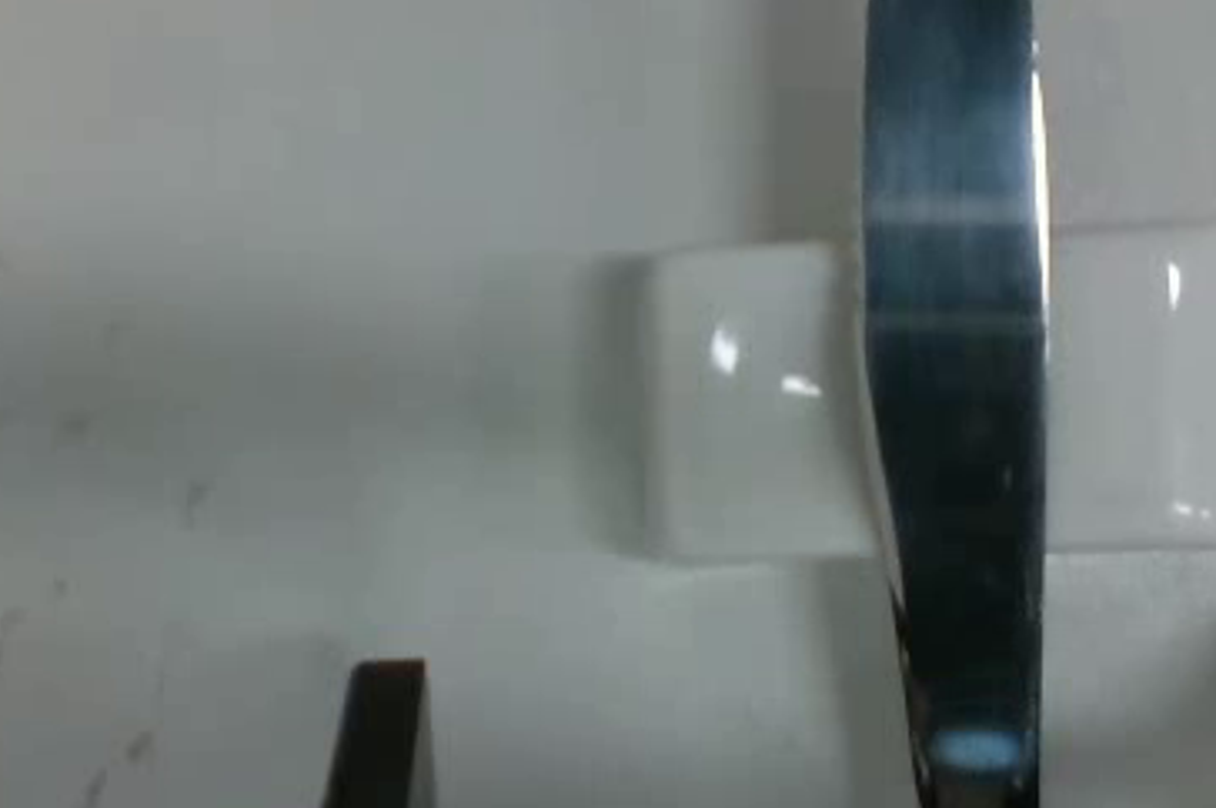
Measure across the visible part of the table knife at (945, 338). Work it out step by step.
Physical span: about 1.7 cm
Edge pixels: (863, 338), (1047, 338)
Span in the image = 1047 - 863 = 184 px
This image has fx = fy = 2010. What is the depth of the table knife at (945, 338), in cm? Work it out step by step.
Depth = focal length * physical span / span in the image = 2010 * 1.7 / 184 = 18.6 cm
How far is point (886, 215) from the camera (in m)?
0.190
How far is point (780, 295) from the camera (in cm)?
19.4
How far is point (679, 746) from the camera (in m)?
0.210
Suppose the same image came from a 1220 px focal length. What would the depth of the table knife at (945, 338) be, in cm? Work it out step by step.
Depth = focal length * physical span / span in the image = 1220 * 1.7 / 184 = 11.3 cm
